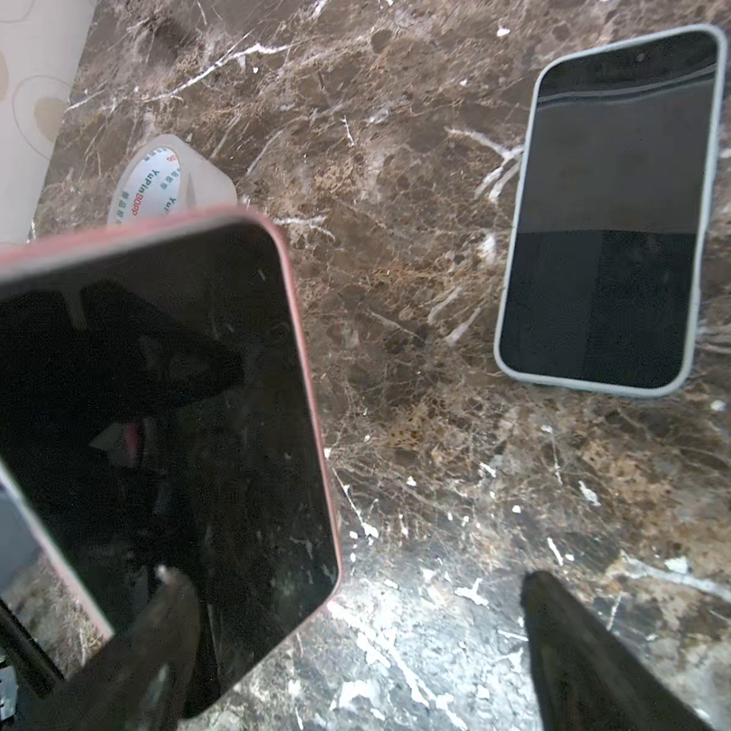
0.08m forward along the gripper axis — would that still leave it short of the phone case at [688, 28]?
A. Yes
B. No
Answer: A. Yes
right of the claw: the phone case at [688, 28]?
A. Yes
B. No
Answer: A. Yes
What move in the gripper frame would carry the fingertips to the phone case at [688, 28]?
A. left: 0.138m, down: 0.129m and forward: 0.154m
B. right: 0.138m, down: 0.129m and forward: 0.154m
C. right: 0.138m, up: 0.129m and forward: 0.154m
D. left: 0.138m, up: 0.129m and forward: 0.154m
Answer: C. right: 0.138m, up: 0.129m and forward: 0.154m
